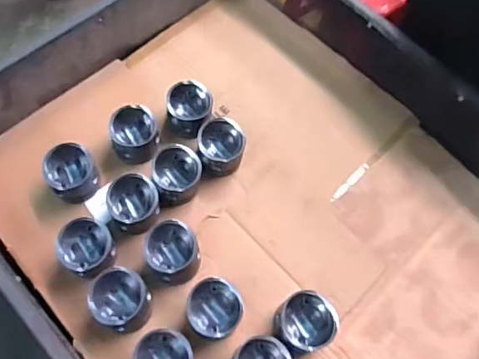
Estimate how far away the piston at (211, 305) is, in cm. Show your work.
Opposite edges: (213, 277), (213, 341)
Real span ≈ 10.1 cm
Apparent span = 341 − 277 = 64 px
Focal length ≈ 490 px
Depth = focal length × real span ÷ apparent span = 490 × 10.1 ÷ 64 = 77.3 cm
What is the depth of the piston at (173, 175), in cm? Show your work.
Opposite edges: (176, 144), (176, 206)
Real span ≈ 11.3 cm
Apparent span = 206 − 144 = 62 px
Depth = focal length × real span ÷ apparent span = 490 × 11.3 ÷ 62 = 89.3 cm
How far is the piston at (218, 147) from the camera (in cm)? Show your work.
Opposite edges: (221, 116), (221, 177)
Real span ≈ 11.3 cm
Apparent span = 177 − 116 = 61 px
Depth = focal length × real span ÷ apparent span = 490 × 11.3 ÷ 61 = 90.8 cm
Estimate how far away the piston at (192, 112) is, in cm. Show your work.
Opposite edges: (189, 79), (189, 138)
Real span ≈ 11.1 cm
Apparent span = 138 − 79 = 59 px
Depth = focal length × real span ÷ apparent span = 490 × 11.1 ÷ 59 = 92.2 cm
